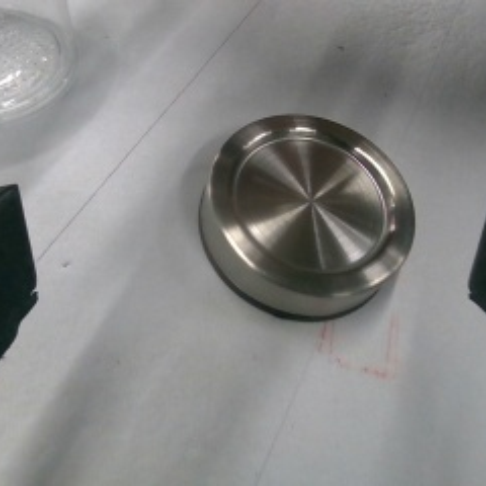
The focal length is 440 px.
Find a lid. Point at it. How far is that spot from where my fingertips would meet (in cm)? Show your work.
Where the fingertips would meet: at (244, 224), depth: about 10.8 cm
Lid: at (306, 213), depth: about 14.5 cm
Forward = object depth - fingertip depth = 14.5 - 10.8 = 3.7 cm
Right of the fingertips: about 2.2 cm
Down from the fingertips: about -0.5 cm
Distance = sqrt(forward^2 + right^2 + down^2) = sqrt(3.7^2 + 2.2^2 + (-0.5)^2) = 4.3 cm
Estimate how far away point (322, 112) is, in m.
0.192
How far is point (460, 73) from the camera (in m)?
0.219
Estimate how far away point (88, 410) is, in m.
0.124
